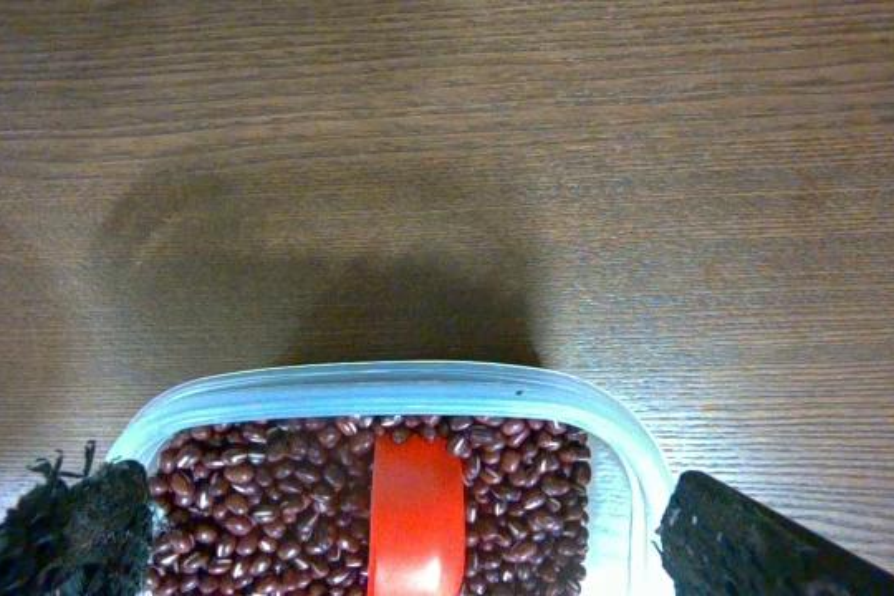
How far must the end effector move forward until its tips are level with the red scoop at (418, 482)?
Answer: About 5.3 centimeters, forward only.
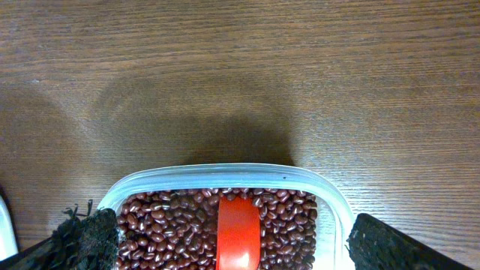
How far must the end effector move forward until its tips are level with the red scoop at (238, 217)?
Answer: About 5.3 centimeters, forward only.
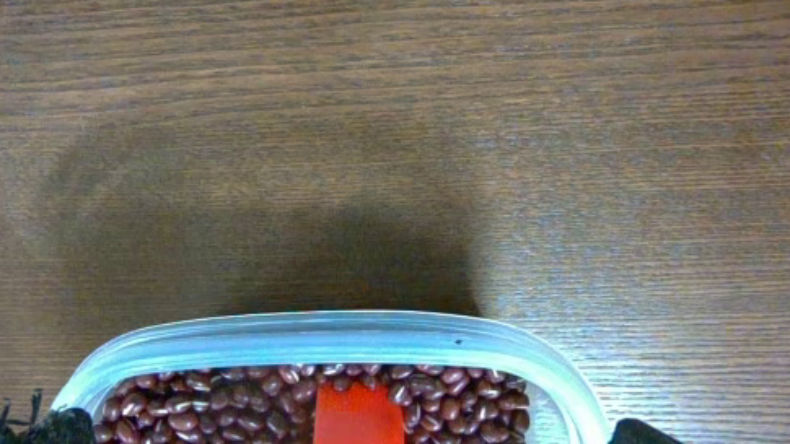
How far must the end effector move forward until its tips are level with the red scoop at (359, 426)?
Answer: About 5.3 centimeters, forward only.
